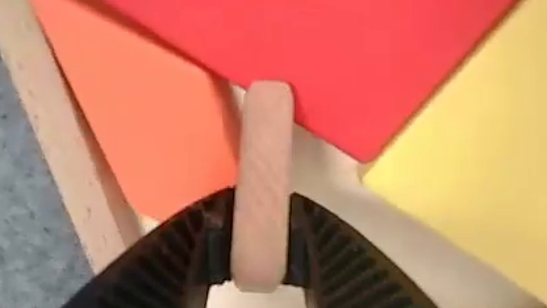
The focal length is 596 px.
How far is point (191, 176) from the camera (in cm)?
12.5
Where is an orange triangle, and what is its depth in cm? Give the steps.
Location: (134, 116)
Opposite edges: (79, 106), (180, 56)
Span in the image = sqrt((180 - 79)^2 + (106 - 56)^2) = 113 px
Actual span ≈ 2.3 cm
Distance from the camera = focal length * actual span / span in the image = 596 * 2.3 / 113 = 12.1 cm
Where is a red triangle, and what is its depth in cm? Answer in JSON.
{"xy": [351, 11], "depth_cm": 10.8}
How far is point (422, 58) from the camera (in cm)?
11.3
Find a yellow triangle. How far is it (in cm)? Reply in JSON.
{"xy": [535, 155], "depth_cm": 12.1}
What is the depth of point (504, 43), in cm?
11.0
